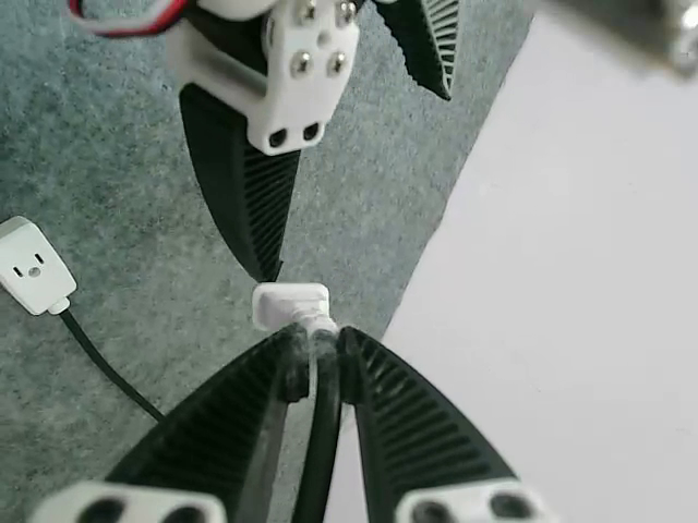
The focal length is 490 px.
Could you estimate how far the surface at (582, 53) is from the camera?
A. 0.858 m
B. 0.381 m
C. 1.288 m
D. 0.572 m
D
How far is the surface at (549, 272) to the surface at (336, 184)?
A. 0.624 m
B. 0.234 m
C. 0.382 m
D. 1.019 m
B
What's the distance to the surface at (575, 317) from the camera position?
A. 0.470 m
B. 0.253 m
A
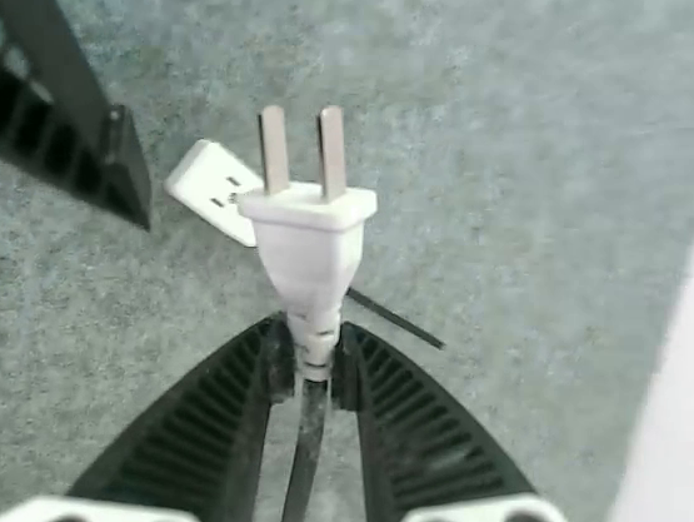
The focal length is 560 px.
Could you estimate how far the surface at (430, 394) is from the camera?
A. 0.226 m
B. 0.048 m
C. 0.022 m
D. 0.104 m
D
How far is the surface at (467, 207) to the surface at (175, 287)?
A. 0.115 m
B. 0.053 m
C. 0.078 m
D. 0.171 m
D
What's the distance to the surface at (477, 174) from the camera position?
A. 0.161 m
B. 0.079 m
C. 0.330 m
C
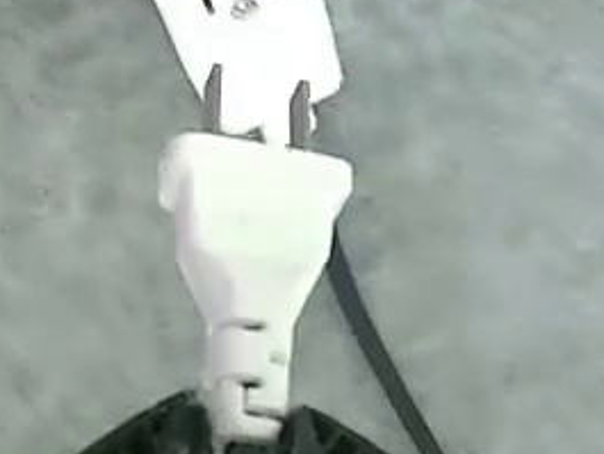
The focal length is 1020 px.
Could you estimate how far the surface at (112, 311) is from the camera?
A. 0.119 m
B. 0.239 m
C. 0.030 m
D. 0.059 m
B
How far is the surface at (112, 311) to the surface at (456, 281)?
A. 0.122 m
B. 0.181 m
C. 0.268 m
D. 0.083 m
D
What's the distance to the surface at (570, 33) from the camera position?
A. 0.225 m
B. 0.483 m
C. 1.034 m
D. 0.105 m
A
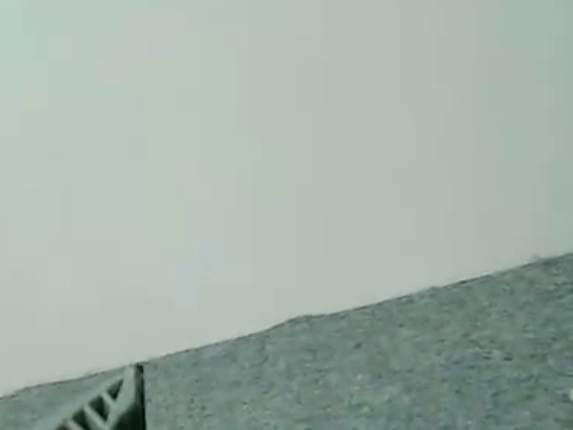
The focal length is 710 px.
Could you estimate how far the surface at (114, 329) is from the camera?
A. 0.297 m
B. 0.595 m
B
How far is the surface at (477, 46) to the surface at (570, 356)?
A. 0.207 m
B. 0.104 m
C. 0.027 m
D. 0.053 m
A
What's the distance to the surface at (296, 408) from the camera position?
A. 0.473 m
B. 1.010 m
A
